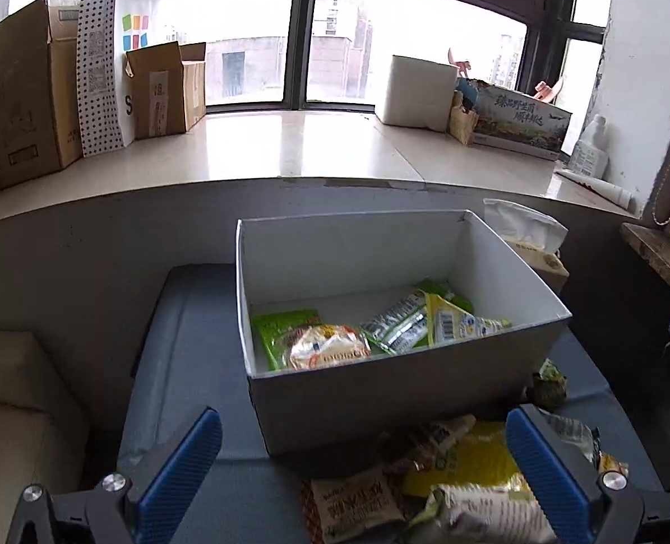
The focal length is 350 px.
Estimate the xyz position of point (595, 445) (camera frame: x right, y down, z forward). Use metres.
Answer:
(0.250, 0.162, 0.231)

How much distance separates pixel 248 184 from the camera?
0.441 metres

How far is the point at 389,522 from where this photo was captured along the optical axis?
224mm

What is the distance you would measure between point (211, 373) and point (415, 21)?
100.6 cm

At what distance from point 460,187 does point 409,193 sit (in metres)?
0.081

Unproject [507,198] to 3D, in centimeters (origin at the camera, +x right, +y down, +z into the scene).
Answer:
(27.1, -12.5, 49.6)

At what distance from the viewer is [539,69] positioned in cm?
81.6

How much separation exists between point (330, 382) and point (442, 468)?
0.436ft

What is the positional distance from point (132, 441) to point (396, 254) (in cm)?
37.4

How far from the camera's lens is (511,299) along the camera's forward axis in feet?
1.162

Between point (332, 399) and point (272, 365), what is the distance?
0.119 metres

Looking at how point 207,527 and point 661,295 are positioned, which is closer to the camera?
point 207,527

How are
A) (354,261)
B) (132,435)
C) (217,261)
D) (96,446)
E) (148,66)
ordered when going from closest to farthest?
1. (132,435)
2. (354,261)
3. (217,261)
4. (148,66)
5. (96,446)

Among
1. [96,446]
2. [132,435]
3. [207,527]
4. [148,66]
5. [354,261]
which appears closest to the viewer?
[207,527]

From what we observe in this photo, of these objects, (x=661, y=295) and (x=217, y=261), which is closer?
(x=217, y=261)

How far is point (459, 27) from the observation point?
794 millimetres

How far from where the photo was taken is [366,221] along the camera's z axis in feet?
1.301

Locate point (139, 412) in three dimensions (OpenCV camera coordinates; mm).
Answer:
(-205, 137, 293)

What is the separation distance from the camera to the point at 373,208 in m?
0.485

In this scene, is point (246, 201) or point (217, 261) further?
point (217, 261)

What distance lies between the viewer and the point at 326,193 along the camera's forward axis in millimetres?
464

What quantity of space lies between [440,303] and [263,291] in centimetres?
21.1

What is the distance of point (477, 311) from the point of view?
0.421m
